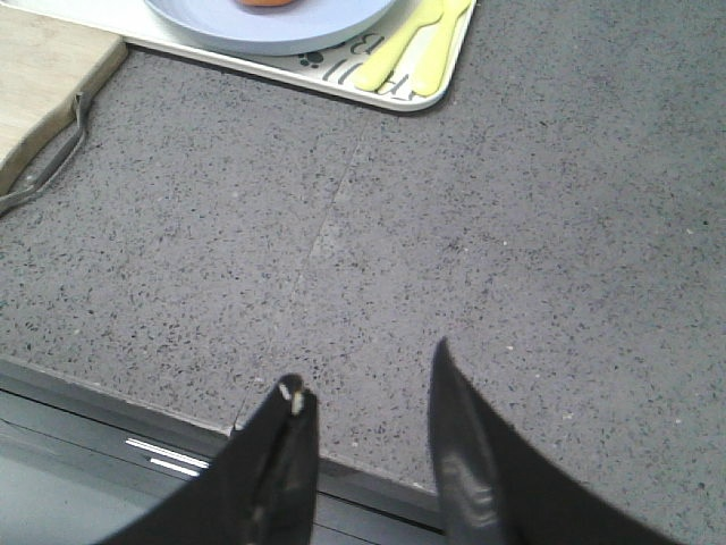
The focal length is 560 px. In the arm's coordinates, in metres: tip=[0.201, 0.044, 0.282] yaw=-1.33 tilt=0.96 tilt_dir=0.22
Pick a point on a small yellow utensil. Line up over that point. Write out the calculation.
Small yellow utensil: at (371, 74)
Spot straight below the gripper: (364, 543)
Gap right in the image ≈ 0.009 m
Gap up in the image ≈ 0.310 m
Image right, in the arm's axes = (cos(yaw), sin(yaw)) = (cos(-1.33), sin(-1.33)) = (0.238, -0.971)
Image up, in the arm's axes = (-sin(yaw), cos(yaw)) = (0.971, 0.238)
Move = gap right · image right + gap up · image up = 0.009 · (0.238, -0.971) + 0.310 · (0.971, 0.238) = (0.303, 0.065) m
Goal = tip + move = (0.201, 0.044) + (0.303, 0.065) = (0.504, 0.109) m
Distance to move = √(0.303² + 0.065²) = 0.310 m
Lined up already (within 0.02 m)? 0.310 ≥ 0.02, so no
